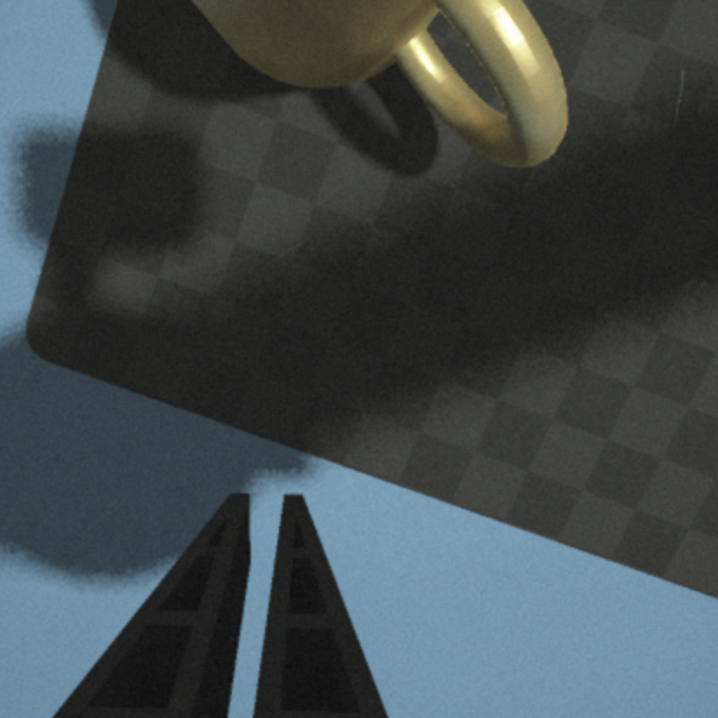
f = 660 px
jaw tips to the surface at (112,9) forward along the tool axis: 0.09 metres
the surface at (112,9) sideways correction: 0.05 metres left
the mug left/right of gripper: right
